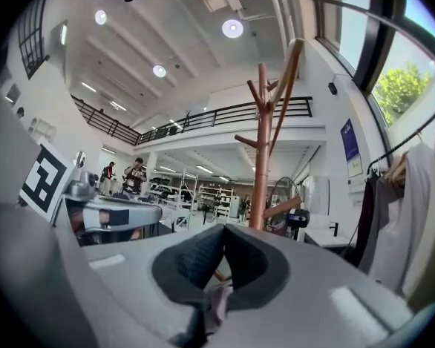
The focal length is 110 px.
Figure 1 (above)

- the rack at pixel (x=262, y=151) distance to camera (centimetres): 24
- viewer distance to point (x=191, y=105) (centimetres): 414
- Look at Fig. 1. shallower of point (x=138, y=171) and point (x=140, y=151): point (x=138, y=171)
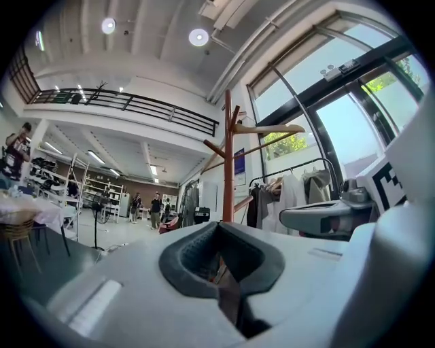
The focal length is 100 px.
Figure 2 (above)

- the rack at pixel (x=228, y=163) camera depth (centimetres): 31
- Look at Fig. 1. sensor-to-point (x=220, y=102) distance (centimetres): 323
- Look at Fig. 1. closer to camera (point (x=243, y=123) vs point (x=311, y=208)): point (x=311, y=208)
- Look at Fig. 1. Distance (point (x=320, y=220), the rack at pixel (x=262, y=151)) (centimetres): 195
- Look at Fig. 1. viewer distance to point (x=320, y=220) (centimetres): 126
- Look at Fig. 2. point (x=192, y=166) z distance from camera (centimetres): 386
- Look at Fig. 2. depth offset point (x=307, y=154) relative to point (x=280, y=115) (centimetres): -33
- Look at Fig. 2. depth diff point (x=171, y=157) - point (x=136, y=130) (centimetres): 153
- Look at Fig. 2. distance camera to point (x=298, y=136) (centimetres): 124
